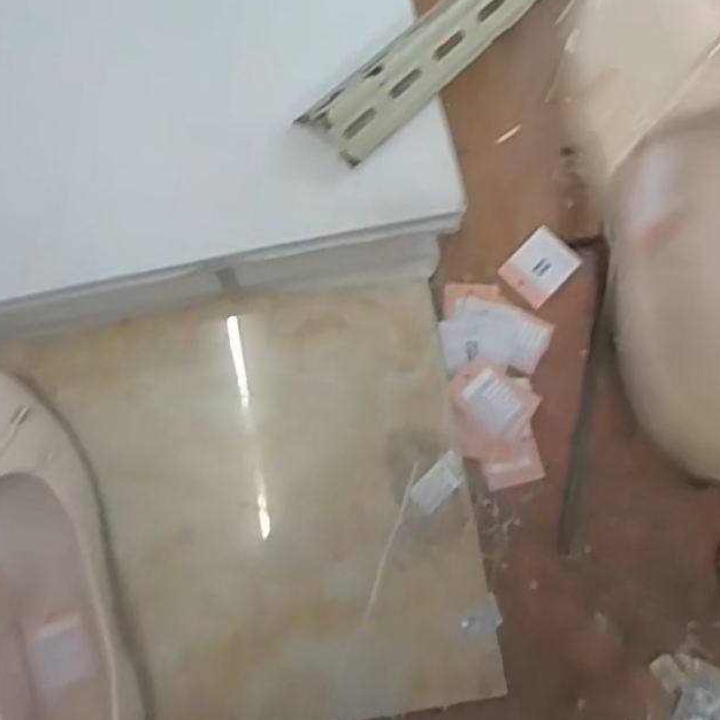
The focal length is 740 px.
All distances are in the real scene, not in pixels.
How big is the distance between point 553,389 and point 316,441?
0.164 m

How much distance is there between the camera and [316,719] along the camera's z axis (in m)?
0.478

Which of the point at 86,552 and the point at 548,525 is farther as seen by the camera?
the point at 548,525

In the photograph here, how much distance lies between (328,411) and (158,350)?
0.406 feet

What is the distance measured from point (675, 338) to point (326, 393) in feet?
0.730

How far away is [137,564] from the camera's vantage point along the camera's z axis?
0.480 metres

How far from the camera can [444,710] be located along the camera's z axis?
0.484 metres

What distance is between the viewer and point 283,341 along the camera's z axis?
504 millimetres

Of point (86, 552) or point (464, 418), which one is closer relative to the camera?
point (86, 552)

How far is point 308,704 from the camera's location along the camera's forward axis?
0.479 metres

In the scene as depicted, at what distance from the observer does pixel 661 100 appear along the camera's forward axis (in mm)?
324

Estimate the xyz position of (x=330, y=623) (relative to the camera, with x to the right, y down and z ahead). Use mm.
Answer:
(-19, 163, 480)

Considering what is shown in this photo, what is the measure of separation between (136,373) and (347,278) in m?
0.157

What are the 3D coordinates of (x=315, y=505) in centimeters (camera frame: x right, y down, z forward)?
(-2.9, 9.3, 49.2)

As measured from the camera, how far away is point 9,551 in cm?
46.8

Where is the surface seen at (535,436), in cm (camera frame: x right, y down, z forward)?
(11.8, 5.1, 51.4)

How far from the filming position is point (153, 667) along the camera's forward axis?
47.7cm

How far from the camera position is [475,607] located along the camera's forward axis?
1.595ft

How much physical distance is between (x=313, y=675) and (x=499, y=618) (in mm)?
122

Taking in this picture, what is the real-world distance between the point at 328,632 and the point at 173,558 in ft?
0.354
